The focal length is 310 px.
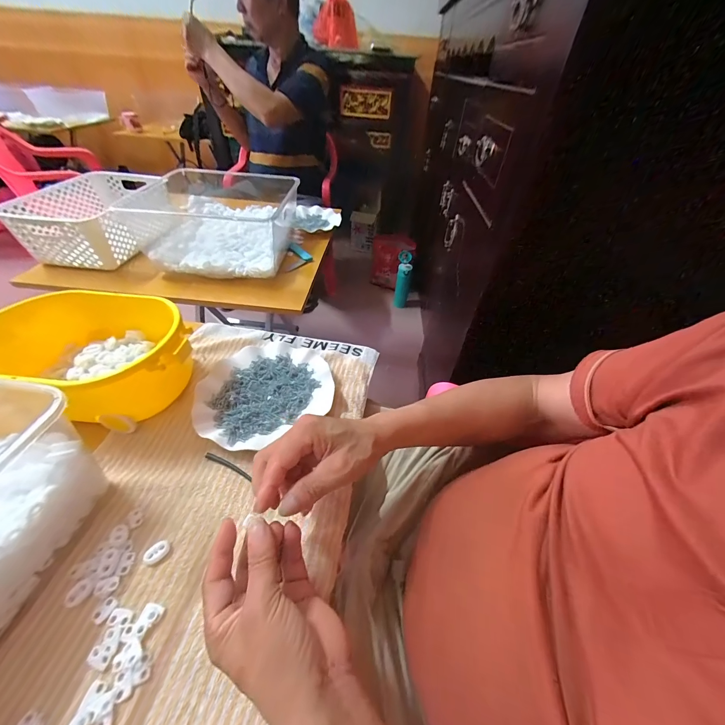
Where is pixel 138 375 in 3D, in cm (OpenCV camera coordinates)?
(-25.4, 1.5, 34.7)

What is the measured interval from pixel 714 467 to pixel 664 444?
0.029m

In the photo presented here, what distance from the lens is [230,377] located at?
0.452 m

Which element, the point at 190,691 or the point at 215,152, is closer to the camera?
the point at 190,691

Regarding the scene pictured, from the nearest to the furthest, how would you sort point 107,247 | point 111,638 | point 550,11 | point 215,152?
1. point 111,638
2. point 550,11
3. point 107,247
4. point 215,152

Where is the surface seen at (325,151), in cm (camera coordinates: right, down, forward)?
(-14.8, -85.4, 124.3)

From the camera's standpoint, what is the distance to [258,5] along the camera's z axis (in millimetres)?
909

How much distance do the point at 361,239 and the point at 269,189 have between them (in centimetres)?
46.0

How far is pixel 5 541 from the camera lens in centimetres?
23.6

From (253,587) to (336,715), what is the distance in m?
0.089

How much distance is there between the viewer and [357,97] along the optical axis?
1.406 m

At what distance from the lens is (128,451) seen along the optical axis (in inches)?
14.83

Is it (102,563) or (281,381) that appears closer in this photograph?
(102,563)

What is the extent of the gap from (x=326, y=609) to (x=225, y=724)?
10.3 centimetres

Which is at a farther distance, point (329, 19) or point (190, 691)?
point (329, 19)

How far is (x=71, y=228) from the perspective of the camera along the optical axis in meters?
0.590

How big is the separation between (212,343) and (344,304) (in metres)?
1.181

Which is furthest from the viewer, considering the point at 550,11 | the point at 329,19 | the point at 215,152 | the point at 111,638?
the point at 215,152

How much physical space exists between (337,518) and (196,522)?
0.148 m

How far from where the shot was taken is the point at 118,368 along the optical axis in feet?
1.404

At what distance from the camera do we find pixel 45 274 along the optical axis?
0.639 metres

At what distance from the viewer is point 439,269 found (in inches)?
59.12

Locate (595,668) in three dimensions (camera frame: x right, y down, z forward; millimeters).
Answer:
(139, 182, 182)
